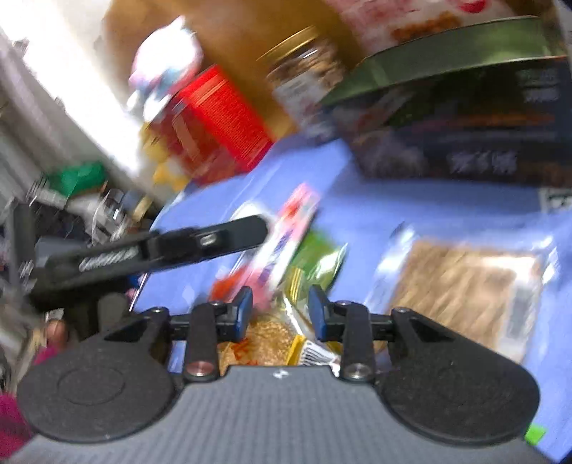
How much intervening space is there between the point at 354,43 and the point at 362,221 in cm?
27.3

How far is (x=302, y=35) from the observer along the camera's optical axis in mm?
269

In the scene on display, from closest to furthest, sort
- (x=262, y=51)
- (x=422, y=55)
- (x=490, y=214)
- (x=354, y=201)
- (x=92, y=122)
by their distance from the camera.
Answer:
(x=490, y=214) < (x=422, y=55) < (x=354, y=201) < (x=262, y=51) < (x=92, y=122)

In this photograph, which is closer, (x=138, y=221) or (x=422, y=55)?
(x=422, y=55)

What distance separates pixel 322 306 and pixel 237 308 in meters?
0.034

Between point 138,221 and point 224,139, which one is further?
point 138,221

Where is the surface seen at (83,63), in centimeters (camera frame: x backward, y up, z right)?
(-58.8, 55.9, -66.1)

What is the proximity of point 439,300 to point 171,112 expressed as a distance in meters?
0.475

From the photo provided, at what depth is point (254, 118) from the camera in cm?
47.5

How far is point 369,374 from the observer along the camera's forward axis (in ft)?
0.176

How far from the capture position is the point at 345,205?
234mm

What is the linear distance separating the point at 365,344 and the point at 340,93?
0.195 metres

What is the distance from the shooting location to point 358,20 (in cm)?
22.4

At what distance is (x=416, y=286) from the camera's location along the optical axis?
0.133 meters

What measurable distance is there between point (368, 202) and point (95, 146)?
0.896 meters

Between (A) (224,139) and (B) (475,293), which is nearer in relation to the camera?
(B) (475,293)

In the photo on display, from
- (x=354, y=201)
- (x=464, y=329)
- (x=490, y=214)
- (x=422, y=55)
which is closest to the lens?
(x=464, y=329)

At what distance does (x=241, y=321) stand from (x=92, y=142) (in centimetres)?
92.6

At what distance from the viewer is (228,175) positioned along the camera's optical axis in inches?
19.73

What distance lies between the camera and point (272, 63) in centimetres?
30.1

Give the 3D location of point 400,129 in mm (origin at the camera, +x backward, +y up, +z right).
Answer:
(-164, 69, 85)

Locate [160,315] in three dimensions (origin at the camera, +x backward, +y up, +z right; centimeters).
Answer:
(-8.1, -3.0, -4.0)

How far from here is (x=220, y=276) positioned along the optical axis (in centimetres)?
28.1
